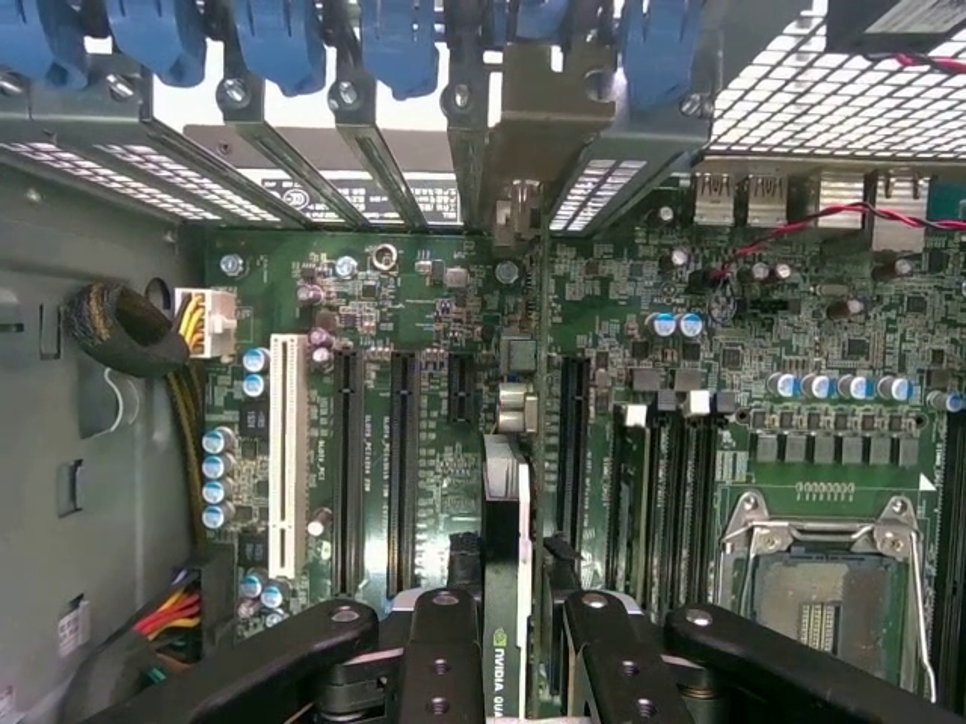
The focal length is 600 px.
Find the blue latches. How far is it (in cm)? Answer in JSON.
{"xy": [289, 38], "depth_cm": 9.3}
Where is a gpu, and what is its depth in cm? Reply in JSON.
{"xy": [506, 573], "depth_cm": 13.5}
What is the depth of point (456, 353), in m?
0.216
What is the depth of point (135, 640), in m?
0.172
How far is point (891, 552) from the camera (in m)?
0.217
